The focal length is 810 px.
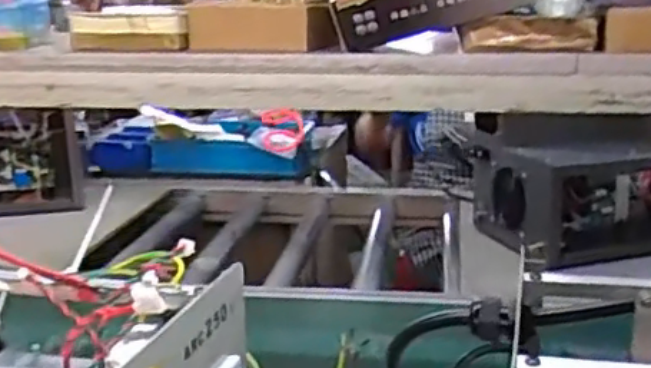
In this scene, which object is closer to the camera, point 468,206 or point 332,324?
point 332,324

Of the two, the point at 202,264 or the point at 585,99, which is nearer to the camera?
the point at 585,99

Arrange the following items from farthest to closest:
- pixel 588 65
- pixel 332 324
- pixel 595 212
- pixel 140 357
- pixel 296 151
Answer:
pixel 296 151 → pixel 595 212 → pixel 332 324 → pixel 588 65 → pixel 140 357

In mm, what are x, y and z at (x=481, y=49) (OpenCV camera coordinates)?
(166, -143, 863)

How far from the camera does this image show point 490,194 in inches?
60.71

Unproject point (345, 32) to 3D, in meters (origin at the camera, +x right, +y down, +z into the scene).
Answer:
(0.021, -0.160, 0.859)

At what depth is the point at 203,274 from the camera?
57.55 inches

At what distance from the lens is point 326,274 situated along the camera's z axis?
219.8cm

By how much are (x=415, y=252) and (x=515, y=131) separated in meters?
0.641

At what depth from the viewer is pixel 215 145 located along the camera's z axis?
2014mm

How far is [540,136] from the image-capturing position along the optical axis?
1.424 metres

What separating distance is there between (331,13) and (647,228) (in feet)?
3.029

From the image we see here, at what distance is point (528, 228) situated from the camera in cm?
141.7

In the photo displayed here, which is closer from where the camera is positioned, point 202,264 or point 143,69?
point 143,69

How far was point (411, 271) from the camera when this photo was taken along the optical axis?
202.7 centimetres

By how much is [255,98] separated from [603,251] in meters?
0.866

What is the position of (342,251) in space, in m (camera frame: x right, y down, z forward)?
(0.048, 0.185, 2.236)

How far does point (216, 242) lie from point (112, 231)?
1.176ft

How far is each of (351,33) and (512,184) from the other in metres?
0.697

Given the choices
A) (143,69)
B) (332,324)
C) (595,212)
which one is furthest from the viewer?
(595,212)

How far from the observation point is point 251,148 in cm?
200.3

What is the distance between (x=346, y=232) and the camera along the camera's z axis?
2244 millimetres

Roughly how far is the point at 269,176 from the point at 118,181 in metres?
0.395
